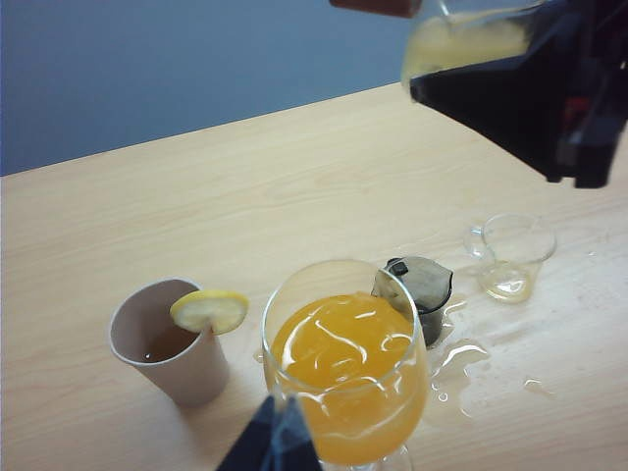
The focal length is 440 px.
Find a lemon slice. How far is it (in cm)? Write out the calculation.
Location: (208, 310)
Opposite edges: (170, 313), (247, 313)
Size in pixels = 247 − 170 = 77 px
True size ≈ 5.4 cm
Depth = focal length × true size ÷ size in pixels = 440 × 5.4 ÷ 77 = 30.9 cm
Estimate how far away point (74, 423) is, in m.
0.379
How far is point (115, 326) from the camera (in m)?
0.331
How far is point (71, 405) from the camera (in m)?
0.391
